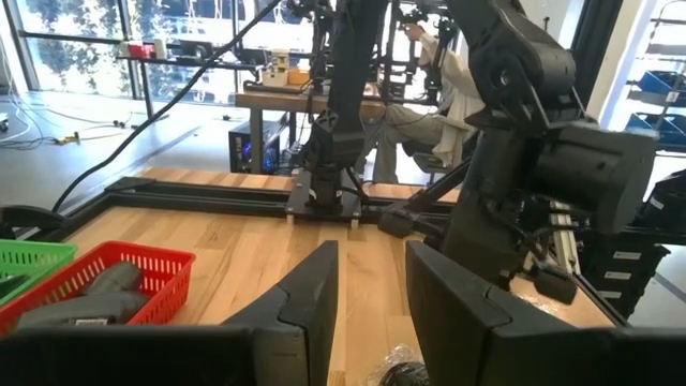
Could you figure out which of point (x=624, y=106) and point (x=273, y=217) is farther away? Answer in a sentence.
I'd go with point (x=624, y=106).
is point (x=285, y=150) more distant from the lens than point (x=451, y=164)
Reply YES or NO.
YES
How far from the camera would you say point (x=264, y=310) is, in centimetres? Tell me briefly.
About 6 centimetres.
Find the distance between point (x=107, y=273) and the camera. Answer in centimetres. Answer in a sentence.
The camera is 36 centimetres from point (x=107, y=273).
